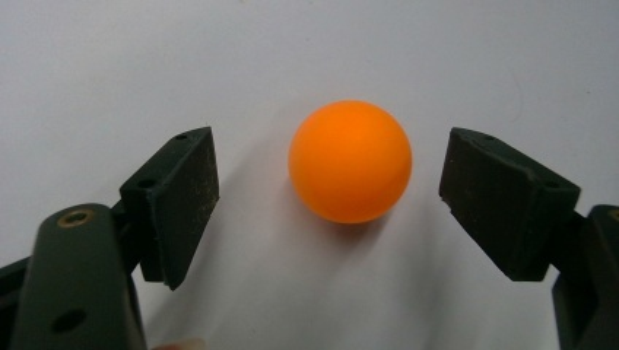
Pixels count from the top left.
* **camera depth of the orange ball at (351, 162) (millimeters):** 88
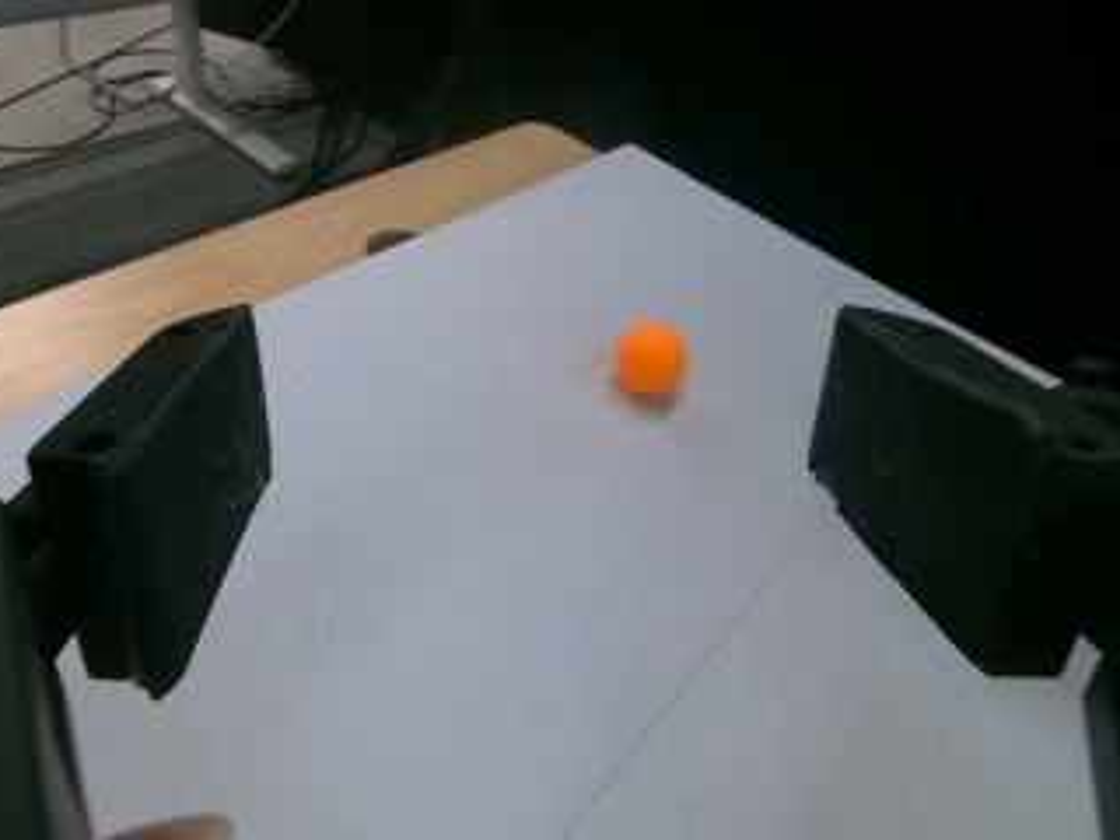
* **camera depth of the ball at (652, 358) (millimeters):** 410
